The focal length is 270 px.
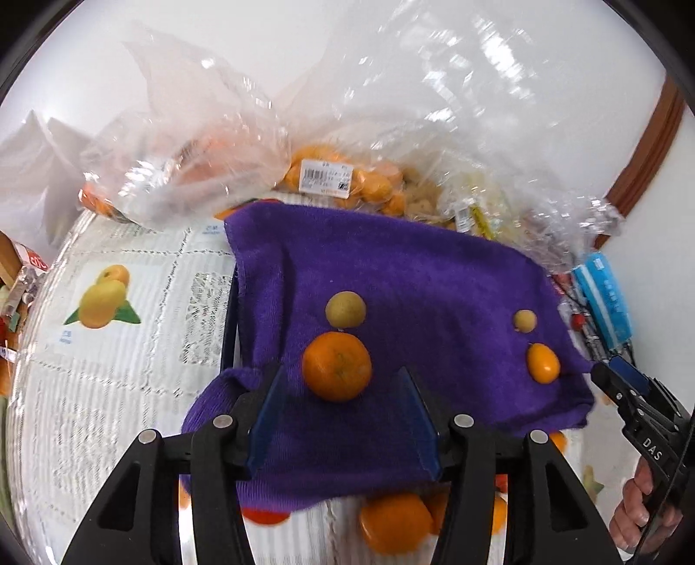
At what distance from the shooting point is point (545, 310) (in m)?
0.245

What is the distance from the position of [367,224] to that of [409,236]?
4.3 cm

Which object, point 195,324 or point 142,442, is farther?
point 195,324

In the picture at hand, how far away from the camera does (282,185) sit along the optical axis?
0.266 m

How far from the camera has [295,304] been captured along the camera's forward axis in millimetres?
197

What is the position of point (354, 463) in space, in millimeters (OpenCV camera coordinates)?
(7, 100, 144)

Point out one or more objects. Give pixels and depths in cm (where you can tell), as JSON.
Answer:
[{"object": "large mandarin", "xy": [337, 366], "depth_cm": 14.7}, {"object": "patterned worktop", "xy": [109, 348]}, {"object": "purple towel", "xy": [413, 283], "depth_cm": 23.8}, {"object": "small tan-green round fruit", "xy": [345, 309], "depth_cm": 18.0}]

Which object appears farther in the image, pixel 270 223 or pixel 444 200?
pixel 444 200

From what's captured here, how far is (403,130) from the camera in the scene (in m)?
0.197

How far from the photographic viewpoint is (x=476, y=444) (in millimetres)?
62

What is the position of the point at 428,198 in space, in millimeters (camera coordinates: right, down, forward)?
(92, -110, 259)

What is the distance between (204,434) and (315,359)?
8.8 cm

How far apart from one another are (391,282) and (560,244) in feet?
0.751

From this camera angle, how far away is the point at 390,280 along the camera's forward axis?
233mm

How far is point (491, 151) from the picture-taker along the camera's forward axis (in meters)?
0.197

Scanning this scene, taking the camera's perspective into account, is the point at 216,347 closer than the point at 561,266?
Yes

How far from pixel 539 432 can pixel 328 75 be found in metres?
0.286

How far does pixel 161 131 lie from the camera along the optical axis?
0.464ft
